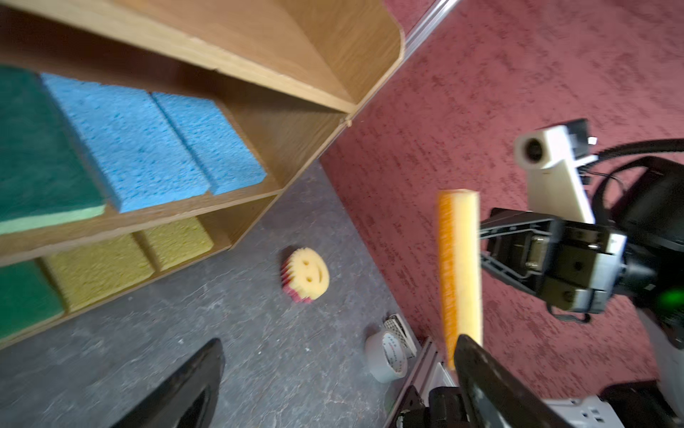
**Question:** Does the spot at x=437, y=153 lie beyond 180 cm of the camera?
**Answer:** nope

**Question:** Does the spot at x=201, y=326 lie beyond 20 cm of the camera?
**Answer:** yep

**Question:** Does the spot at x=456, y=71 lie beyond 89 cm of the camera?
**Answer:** nope

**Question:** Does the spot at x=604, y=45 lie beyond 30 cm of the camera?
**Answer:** yep

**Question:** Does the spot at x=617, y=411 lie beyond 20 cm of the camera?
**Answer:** yep

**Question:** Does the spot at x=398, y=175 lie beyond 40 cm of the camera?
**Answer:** yep

